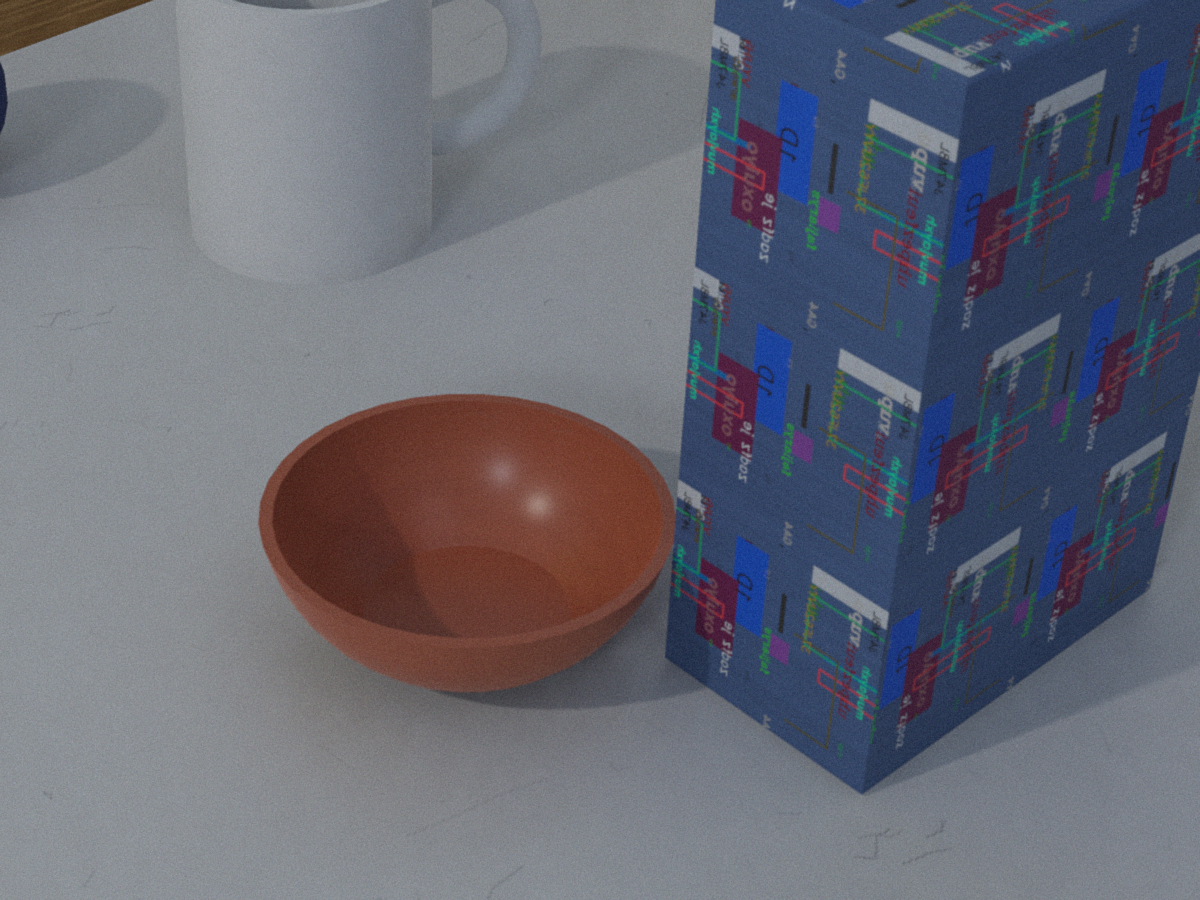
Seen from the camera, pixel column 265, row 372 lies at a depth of 0.61m.
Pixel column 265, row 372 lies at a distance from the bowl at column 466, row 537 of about 0.09m.
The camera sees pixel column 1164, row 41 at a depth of 0.44m.
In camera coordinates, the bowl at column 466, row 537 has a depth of 0.55m.
